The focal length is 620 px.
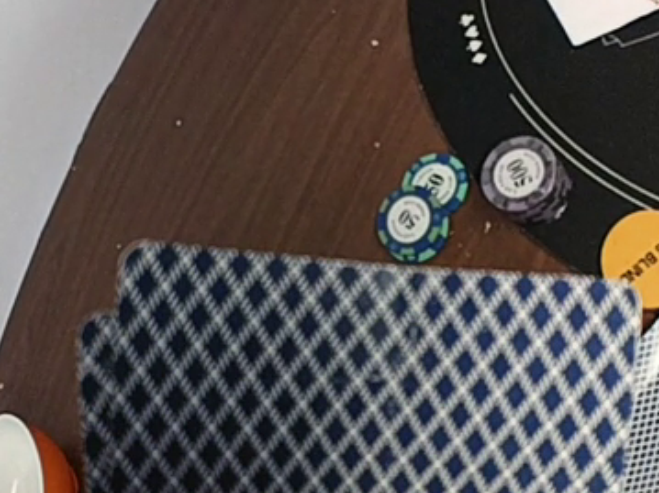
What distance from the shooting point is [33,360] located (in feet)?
1.68

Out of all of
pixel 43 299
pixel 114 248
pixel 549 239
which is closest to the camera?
pixel 549 239

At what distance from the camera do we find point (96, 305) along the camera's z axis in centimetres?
48.1

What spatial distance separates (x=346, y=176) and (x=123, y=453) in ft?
1.07

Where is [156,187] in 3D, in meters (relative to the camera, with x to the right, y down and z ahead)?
(-0.138, -0.047, 0.479)

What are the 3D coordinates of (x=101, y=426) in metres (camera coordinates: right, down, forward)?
(-0.025, 0.020, 0.063)

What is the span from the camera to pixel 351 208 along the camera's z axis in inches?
14.66

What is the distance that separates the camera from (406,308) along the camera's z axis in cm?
6.1

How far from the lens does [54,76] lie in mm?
537

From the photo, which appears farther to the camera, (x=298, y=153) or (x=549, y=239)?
(x=298, y=153)

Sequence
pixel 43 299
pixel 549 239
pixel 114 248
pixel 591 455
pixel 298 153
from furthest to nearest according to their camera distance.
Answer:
pixel 43 299 → pixel 114 248 → pixel 298 153 → pixel 549 239 → pixel 591 455

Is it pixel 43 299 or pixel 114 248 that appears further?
pixel 43 299

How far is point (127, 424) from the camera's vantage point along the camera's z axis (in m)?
0.06

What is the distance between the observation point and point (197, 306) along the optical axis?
63 millimetres

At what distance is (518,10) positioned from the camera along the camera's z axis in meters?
0.35

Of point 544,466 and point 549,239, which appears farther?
point 549,239

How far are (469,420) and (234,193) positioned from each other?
38.3cm

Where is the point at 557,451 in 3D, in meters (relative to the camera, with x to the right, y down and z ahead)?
(0.024, 0.021, 0.059)

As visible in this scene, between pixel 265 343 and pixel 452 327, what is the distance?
1.9 centimetres

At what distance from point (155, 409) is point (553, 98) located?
310mm

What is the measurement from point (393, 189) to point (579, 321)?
303mm

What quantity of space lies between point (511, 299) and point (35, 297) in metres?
0.56

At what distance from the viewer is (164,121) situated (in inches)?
19.71
